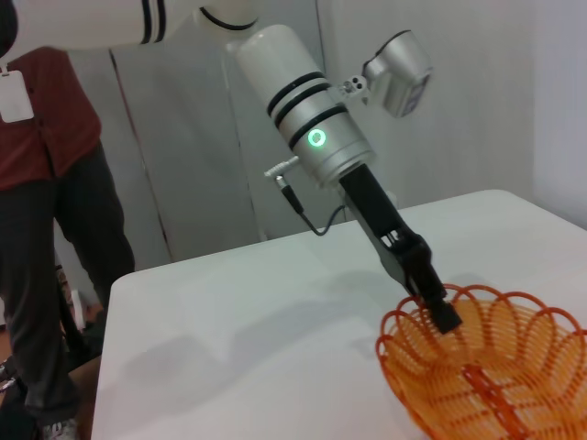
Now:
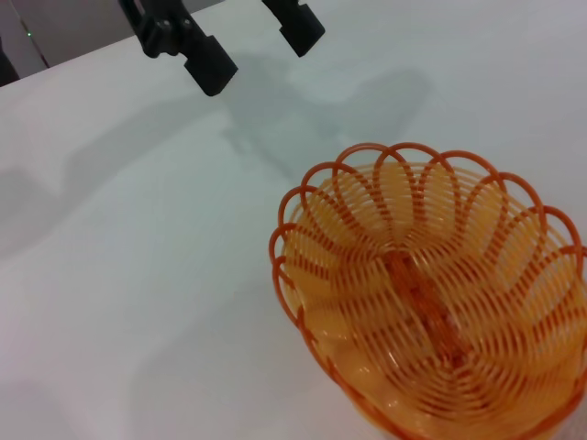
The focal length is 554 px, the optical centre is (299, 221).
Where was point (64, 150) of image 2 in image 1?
[216, 321]
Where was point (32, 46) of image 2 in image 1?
[157, 222]
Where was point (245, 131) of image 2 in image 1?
[363, 328]
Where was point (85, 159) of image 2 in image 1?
[232, 331]
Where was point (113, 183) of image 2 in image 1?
[254, 354]
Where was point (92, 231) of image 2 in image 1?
[236, 391]
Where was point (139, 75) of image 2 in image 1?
[277, 269]
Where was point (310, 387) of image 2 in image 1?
out of view
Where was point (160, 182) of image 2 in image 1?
[292, 360]
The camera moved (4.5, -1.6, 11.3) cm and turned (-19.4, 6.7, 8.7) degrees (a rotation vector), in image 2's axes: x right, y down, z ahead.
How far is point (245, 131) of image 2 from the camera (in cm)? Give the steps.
In image 1: (363, 328)
Lens distortion: small
Without the rotation = (363, 328) rotated by (19.4, -6.7, -8.7) degrees = (298, 133)
Shift in x = 298 − 245 = 53 px
Pixels from centre = 298 − 299 = -1 px
Depth = (focal length × move right − pixels from centre × move ahead) ÷ shift = (554 × 4.5 − (-1) × 11.3) ÷ 53 = (2493 − (-11.3)) ÷ 53 = 2504.3 ÷ 53 = 47.3 cm
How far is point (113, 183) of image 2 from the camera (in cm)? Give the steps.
In image 1: (254, 354)
Lens distortion: small
Without the rotation = (254, 354) rotated by (19.4, -6.7, -8.7) degrees = (196, 175)
Shift in x = 196 − 113 = 83 px
Pixels from centre = 196 − 299 = -103 px
Depth = (focal length × move right − pixels from centre × move ahead) ÷ shift = (554 × 4.5 − (-103) × 11.3) ÷ 83 = (2493 − (-1163.9)) ÷ 83 = 3656.9 ÷ 83 = 44.1 cm
